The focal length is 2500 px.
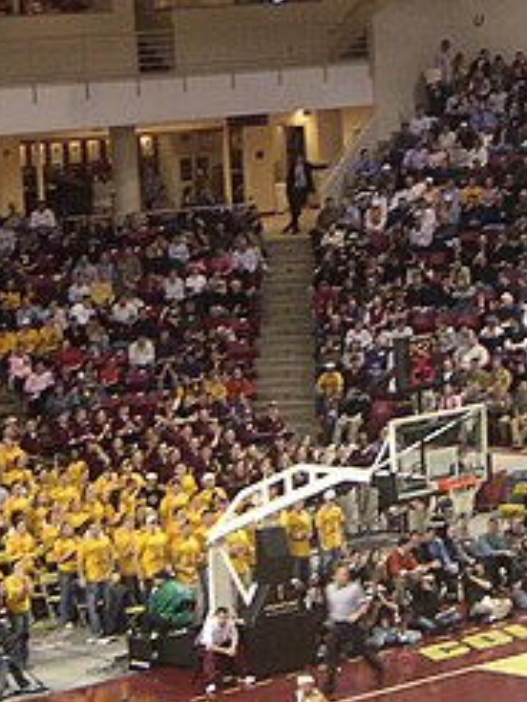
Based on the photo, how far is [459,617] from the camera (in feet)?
90.8

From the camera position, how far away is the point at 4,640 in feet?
82.9

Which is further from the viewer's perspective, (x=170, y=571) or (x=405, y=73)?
(x=405, y=73)

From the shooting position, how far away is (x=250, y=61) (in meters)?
45.4

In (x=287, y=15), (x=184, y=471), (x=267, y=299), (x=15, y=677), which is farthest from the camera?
(x=287, y=15)

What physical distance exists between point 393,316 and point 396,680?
12021mm

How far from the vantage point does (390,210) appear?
40187 mm

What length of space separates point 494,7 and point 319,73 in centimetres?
424

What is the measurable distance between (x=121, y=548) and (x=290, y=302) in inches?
502

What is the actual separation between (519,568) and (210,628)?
4.68 m

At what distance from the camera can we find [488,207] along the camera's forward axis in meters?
39.1

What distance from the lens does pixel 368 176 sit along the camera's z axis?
4244 cm

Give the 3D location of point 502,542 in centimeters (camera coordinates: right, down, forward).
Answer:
(272, 218, 2838)

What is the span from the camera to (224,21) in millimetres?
45166

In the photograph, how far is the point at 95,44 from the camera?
43.5 m

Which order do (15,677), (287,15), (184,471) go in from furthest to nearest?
(287,15)
(184,471)
(15,677)

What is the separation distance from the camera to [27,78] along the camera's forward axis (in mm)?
42103

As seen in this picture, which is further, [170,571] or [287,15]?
[287,15]

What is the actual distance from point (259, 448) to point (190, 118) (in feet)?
34.0

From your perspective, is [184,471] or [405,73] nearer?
[184,471]

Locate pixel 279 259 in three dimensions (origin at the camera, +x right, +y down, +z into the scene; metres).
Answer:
(0.26, -1.50, 40.91)

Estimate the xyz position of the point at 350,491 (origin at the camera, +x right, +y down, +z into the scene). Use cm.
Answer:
(100, 160, 2859)

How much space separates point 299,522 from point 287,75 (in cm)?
1638
